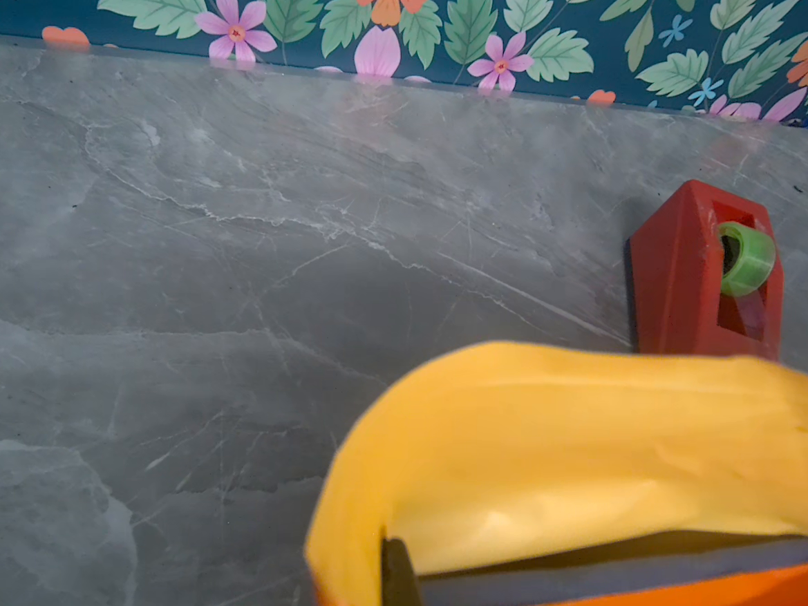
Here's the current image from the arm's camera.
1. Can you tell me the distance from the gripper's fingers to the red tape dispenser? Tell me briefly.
Estimated at 274 millimetres.
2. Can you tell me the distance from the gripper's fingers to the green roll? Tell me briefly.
Estimated at 290 millimetres.
